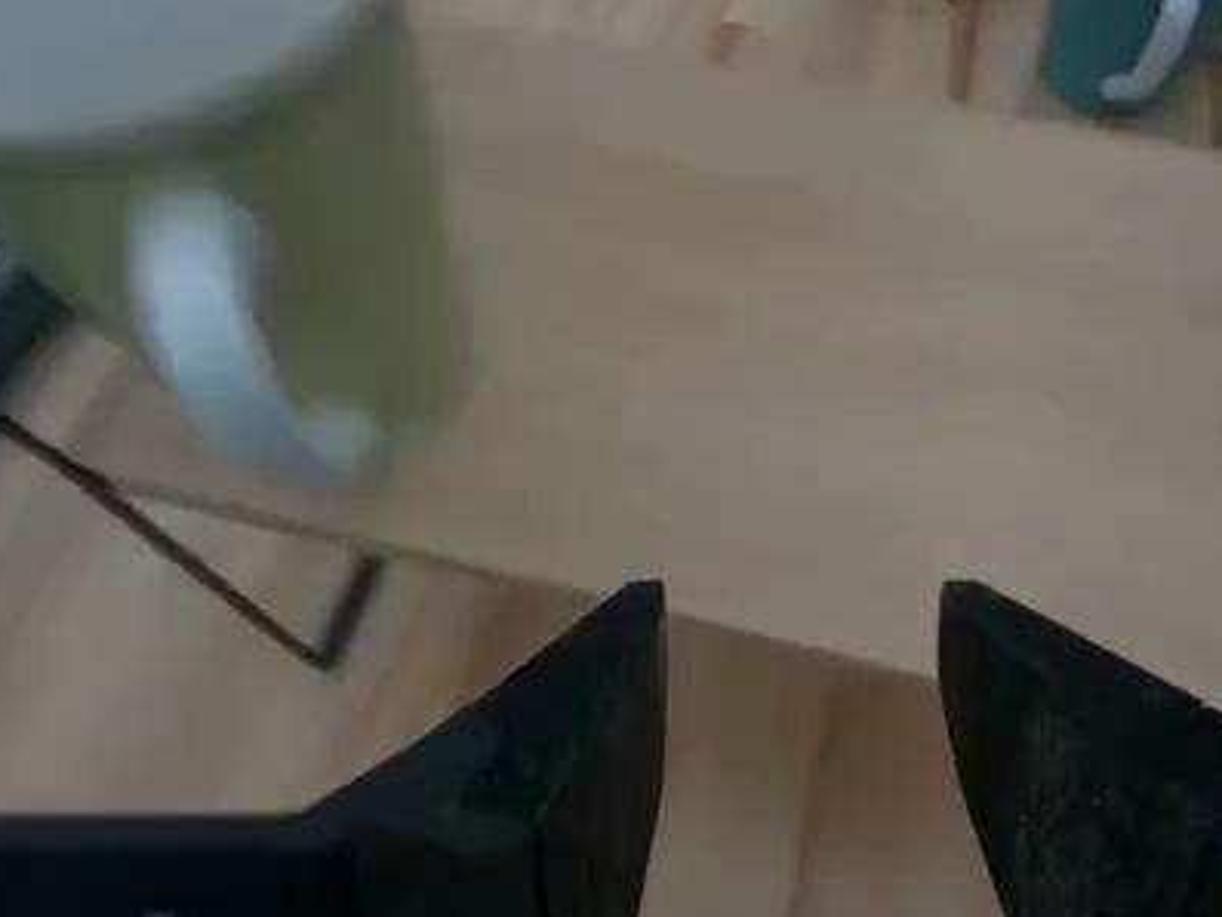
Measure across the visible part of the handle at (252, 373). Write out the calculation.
True size ≈ 6.0 cm
Opposite edges: (147, 197), (319, 485)
Size in the image = √((319 − 147)² + (485 − 197)²) = 335 px
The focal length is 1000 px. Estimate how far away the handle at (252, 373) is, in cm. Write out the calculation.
Distance from the camera = focal length × true size / size in the image = 1000 × 6.0 / 335 = 17.9 cm
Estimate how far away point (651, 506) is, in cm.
25.9
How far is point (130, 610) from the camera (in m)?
0.390
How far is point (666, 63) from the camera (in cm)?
34.3
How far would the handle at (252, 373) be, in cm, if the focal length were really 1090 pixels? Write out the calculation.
Distance from the camera = focal length × true size / size in the image = 1090 × 6.0 / 335 = 19.5 cm
